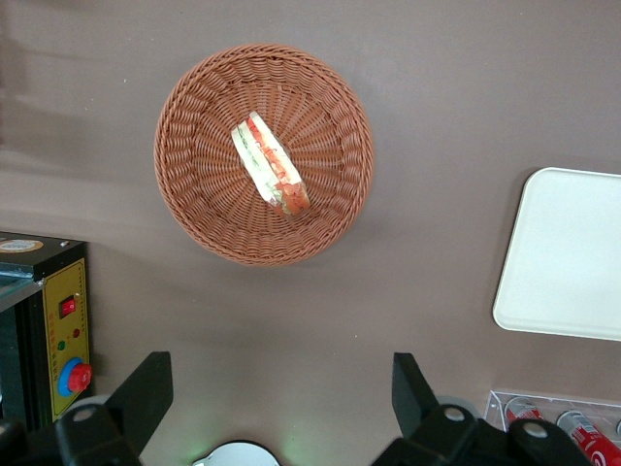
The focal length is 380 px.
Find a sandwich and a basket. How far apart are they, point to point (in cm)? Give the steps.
Sandwich: at (271, 178), depth ≈ 45.1 cm
Basket: at (194, 205), depth ≈ 54.6 cm
Gap in the image plane ≈ 12.4 cm
Depth gap = 54.6 - 45.1 = 9.5 cm
Distance = sqrt(gap in the image plane^2 + depth gap^2) = sqrt(12.4^2 + 9.5^2) = 15.6 cm
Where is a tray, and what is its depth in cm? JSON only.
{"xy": [568, 252], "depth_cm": 58.6}
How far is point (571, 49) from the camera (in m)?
0.509
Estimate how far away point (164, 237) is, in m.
0.586
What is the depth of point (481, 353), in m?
0.636
